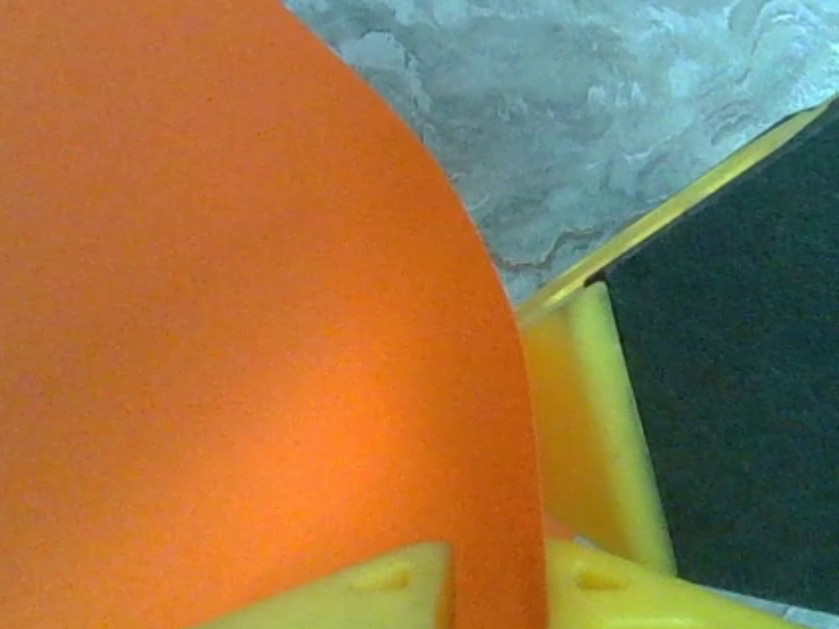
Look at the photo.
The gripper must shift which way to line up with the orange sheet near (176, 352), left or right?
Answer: left
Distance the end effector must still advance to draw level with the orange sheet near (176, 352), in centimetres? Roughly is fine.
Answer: approx. 3 centimetres
